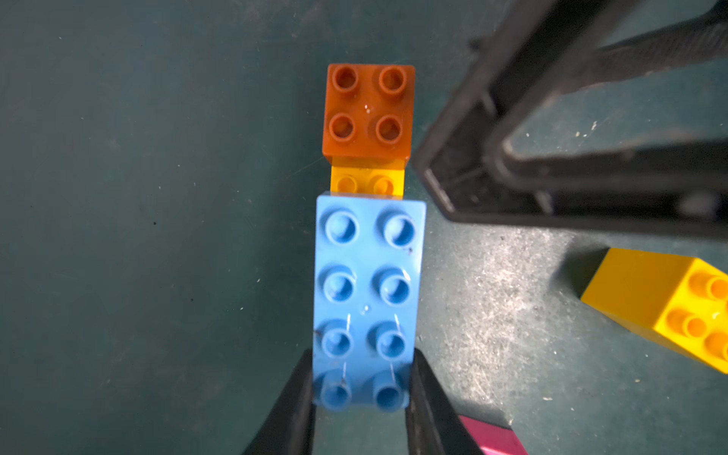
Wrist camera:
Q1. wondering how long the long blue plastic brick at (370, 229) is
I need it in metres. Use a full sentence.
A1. The maximum extent of the long blue plastic brick at (370, 229) is roughly 0.063 m.

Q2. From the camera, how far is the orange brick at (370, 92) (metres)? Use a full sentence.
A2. The camera depth at the orange brick at (370, 92) is 0.083 m.

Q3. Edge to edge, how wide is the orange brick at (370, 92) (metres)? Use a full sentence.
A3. Width-wise, the orange brick at (370, 92) comes in at 0.029 m.

